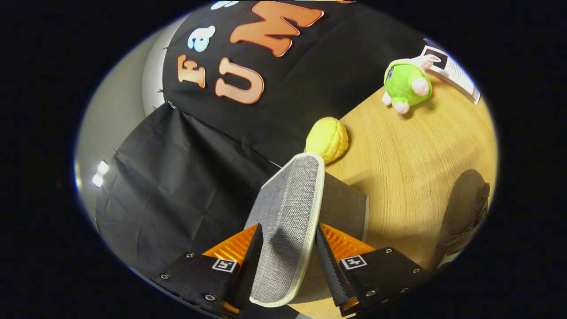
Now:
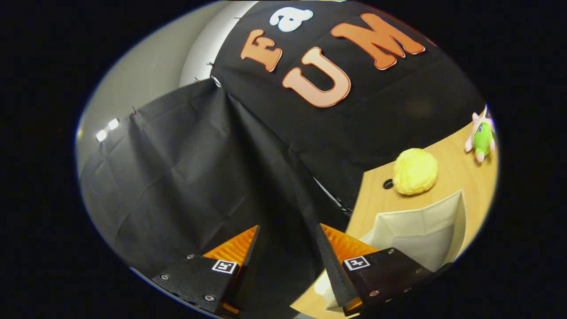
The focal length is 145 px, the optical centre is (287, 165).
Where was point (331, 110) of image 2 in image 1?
[260, 103]
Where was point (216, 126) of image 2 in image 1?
[179, 144]
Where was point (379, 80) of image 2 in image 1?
[284, 65]
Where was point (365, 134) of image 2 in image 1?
[292, 115]
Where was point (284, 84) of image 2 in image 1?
[217, 94]
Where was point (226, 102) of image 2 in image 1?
[182, 121]
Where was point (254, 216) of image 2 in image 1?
[225, 206]
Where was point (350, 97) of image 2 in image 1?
[268, 88]
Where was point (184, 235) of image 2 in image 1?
[181, 234]
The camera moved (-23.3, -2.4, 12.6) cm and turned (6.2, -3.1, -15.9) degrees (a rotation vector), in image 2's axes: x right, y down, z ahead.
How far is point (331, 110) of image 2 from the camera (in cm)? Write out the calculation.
In image 1: (260, 103)
Lens distortion: too large to triangulate
Depth by eye ≈ 63.0 cm
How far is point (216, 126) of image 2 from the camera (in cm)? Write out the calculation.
In image 1: (179, 144)
Lens distortion: too large to triangulate
Depth by eye ≈ 71.7 cm
